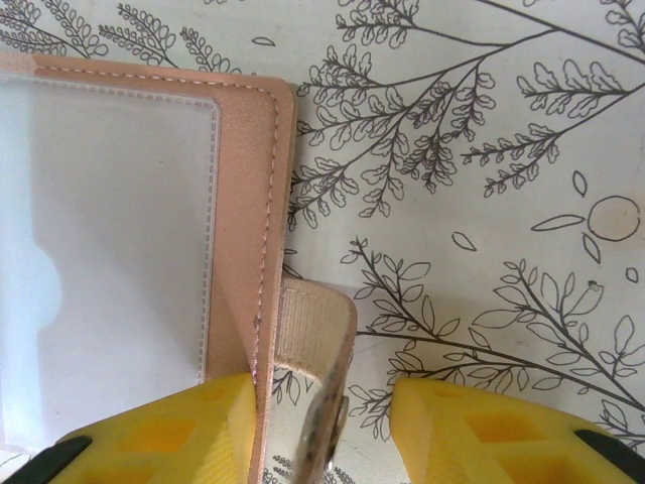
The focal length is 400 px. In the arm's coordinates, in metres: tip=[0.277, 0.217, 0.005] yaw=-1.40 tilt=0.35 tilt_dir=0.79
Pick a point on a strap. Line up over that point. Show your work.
Strap: at (320, 343)
Spot straight below the gripper: (330, 391)
Error right in the picture ~ -0.002 m
Error up in the picture ~ 0.013 m
Picture right, in the arm's axes = (cos(yaw), sin(yaw)) = (cos(-1.40), sin(-1.40)) = (0.170, -0.985)
Picture up, in the arm's axes = (-sin(yaw), cos(yaw)) = (0.985, 0.170)
Move = error right * picture right + error up * picture up = -0.002 * (0.170, -0.985) + 0.013 * (0.985, 0.170) = (0.012, 0.004) m
Target = tip + move = (0.277, 0.217) + (0.012, 0.004) = (0.289, 0.221) m
Distance to move = sqrt(0.012**2 + 0.004**2) = 0.013 m
Lined up before the move (within 0.02 m)? 0.013 < 0.02, so yes
